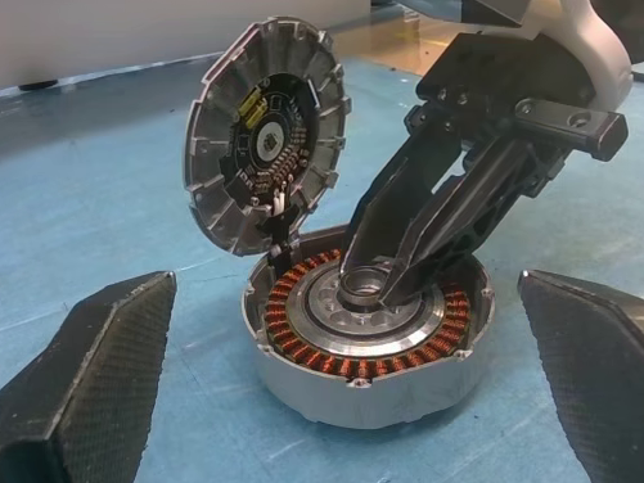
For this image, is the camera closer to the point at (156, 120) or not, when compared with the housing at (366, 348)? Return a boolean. false
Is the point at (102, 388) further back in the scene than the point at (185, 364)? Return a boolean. false
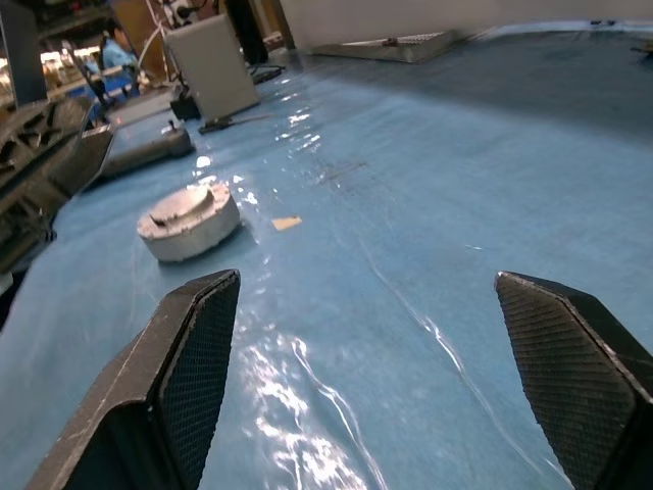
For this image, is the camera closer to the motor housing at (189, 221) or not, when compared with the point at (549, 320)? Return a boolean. false
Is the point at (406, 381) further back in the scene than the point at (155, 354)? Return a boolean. true
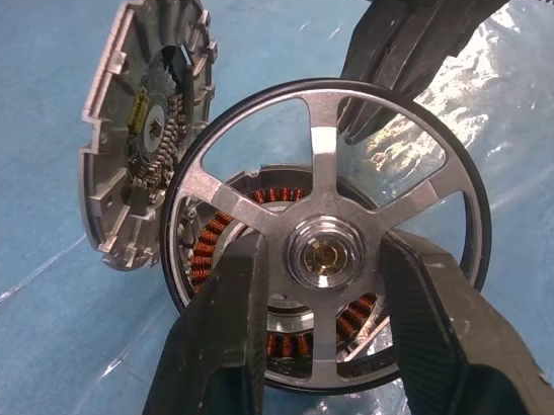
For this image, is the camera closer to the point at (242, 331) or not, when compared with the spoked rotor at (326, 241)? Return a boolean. true
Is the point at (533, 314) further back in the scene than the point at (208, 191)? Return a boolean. true
